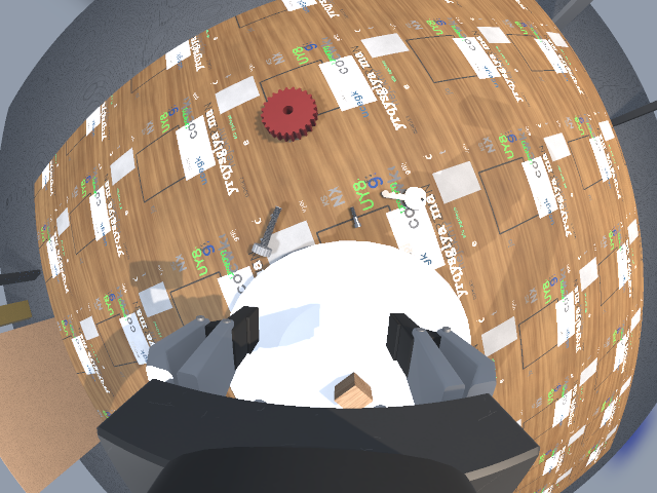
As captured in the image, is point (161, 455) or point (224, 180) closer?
point (161, 455)

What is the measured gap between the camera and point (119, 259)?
265 mm

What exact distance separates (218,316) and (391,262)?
19.4 cm

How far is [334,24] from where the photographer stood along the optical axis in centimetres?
24.1

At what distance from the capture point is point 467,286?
0.806ft

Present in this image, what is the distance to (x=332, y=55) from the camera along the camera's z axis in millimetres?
243

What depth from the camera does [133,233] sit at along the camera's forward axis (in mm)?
262

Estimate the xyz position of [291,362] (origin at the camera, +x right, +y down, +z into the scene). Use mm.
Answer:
(-40, 123, 253)

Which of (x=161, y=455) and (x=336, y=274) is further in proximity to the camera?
(x=336, y=274)

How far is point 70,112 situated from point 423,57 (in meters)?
2.822

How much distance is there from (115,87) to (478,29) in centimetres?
225.7

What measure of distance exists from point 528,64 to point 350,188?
0.348 meters

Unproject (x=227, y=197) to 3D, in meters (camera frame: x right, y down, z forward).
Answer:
(-0.107, -0.052, 0.254)

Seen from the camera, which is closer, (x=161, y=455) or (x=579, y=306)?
(x=161, y=455)

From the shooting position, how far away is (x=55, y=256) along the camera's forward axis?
0.275m

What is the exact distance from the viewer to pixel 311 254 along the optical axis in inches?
9.24

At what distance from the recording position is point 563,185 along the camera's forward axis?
0.234 m
